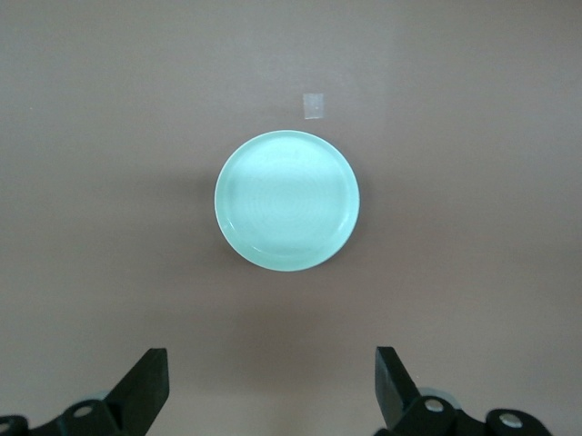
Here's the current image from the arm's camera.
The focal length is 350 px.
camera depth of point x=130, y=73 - 41.6 cm
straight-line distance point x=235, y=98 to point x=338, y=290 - 29.3 cm
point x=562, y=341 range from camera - 54.3 cm
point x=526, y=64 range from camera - 43.0 cm
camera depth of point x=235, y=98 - 42.9 cm
